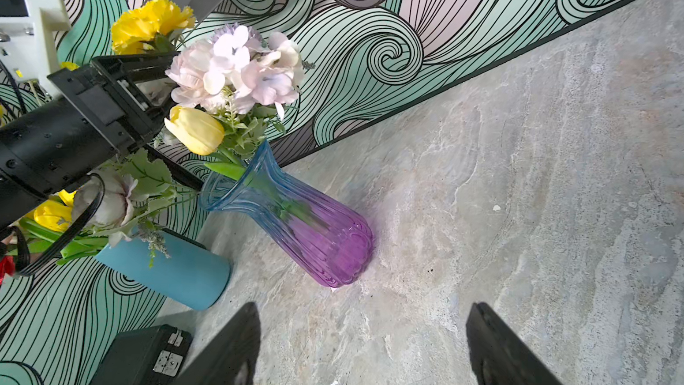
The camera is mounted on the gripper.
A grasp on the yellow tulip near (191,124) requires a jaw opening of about 3.0 centimetres.
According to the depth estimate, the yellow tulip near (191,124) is 24.0 centimetres from the camera.
